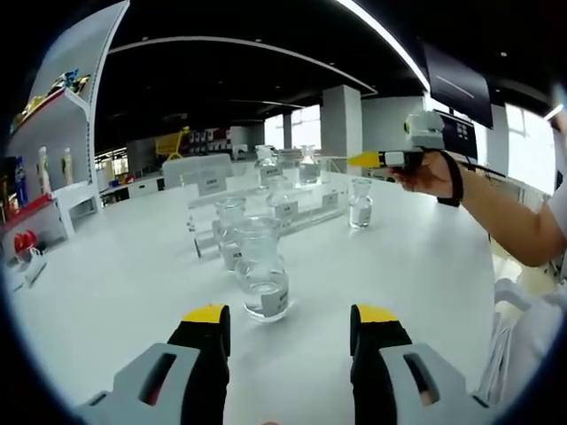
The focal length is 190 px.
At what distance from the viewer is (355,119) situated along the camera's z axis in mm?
3759

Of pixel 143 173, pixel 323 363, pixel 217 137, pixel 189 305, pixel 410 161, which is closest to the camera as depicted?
pixel 323 363

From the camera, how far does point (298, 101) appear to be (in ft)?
15.698

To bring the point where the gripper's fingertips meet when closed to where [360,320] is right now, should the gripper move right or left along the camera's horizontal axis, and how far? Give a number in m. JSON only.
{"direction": "right", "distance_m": 0.041}

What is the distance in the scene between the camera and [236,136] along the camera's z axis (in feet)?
16.952

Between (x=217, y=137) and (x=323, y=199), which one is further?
(x=217, y=137)

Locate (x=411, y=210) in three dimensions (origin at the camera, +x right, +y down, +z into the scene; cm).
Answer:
(33.2, -1.4, 43.2)

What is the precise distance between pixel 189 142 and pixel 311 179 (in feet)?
17.649

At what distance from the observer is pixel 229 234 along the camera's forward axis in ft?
0.670

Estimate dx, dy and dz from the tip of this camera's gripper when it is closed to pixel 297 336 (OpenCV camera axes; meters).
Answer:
(0.009, 0.053, 0.011)

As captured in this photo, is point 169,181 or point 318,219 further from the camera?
point 169,181

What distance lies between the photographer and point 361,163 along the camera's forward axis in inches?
11.43

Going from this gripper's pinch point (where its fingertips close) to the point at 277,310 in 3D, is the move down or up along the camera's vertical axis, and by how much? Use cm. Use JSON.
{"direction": "down", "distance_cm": 3.3}

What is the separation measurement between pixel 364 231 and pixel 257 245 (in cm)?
25.4

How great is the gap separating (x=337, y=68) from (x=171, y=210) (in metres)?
3.953

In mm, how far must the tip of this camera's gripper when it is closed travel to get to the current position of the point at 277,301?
31

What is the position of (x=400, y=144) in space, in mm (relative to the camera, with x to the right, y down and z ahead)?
(2808, -1788, 3910)

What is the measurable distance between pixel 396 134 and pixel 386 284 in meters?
5.031

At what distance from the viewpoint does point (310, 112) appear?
489.4 centimetres

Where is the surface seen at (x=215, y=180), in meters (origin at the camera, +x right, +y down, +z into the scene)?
(-0.125, -0.059, 0.297)

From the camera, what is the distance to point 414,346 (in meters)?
0.051

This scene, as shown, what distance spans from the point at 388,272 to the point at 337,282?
7.2cm

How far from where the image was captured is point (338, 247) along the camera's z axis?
0.914 ft

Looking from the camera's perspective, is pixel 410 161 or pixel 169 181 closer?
pixel 410 161

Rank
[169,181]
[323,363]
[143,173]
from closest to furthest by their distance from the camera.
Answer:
1. [323,363]
2. [169,181]
3. [143,173]

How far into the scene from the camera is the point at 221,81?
127.42 inches

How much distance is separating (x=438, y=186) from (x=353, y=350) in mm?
317
